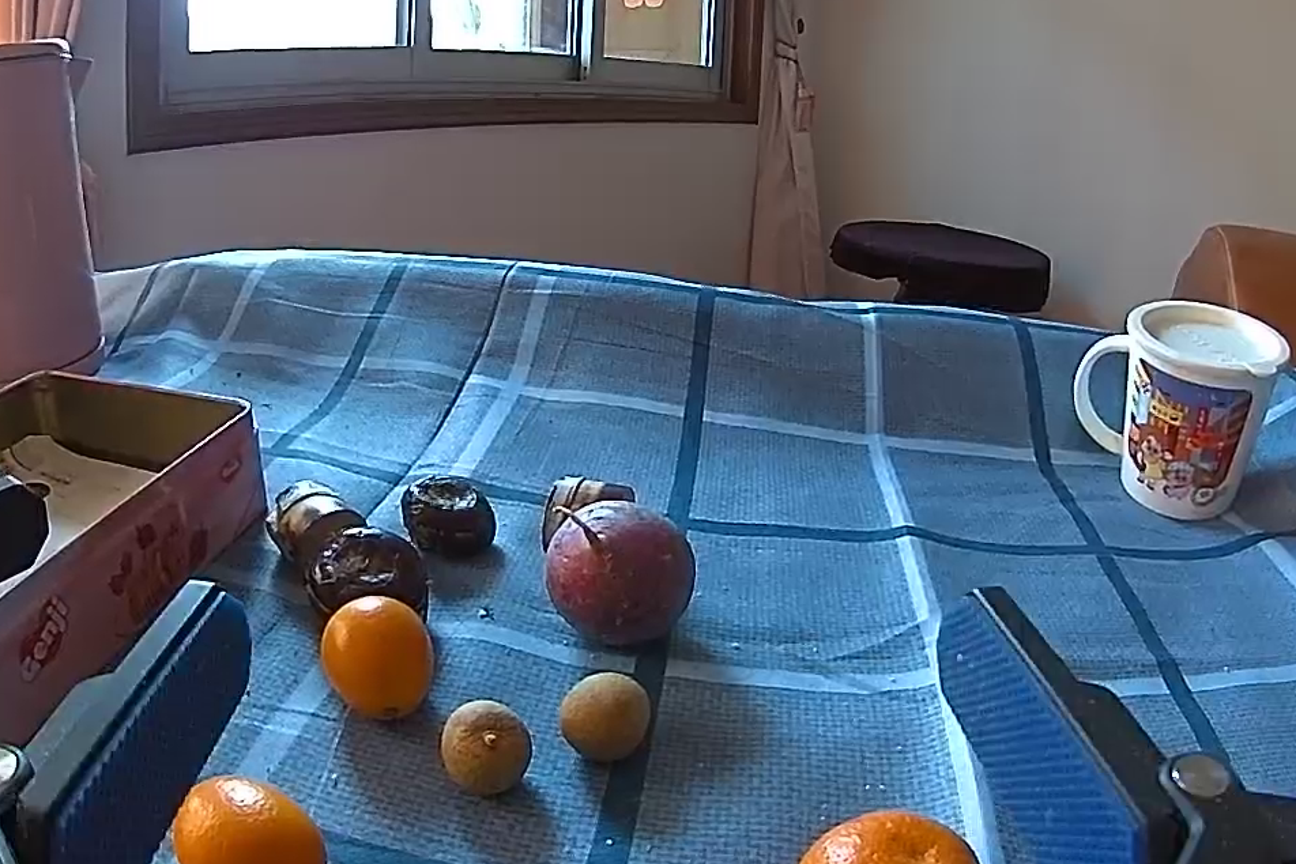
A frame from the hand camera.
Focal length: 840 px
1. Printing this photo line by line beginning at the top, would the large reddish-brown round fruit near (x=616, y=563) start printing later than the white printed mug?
yes
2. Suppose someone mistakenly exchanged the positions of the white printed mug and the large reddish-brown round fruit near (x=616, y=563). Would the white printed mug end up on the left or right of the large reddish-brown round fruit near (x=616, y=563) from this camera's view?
left
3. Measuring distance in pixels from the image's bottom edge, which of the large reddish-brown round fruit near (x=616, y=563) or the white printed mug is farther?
the white printed mug
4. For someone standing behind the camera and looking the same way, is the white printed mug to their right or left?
right
